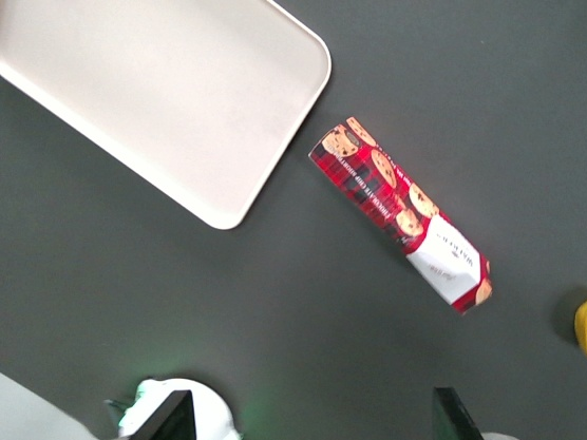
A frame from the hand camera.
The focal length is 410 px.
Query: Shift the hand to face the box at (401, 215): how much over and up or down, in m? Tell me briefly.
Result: 0.076 meters right and 0.053 meters up in the tool frame.
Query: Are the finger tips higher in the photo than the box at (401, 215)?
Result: No.
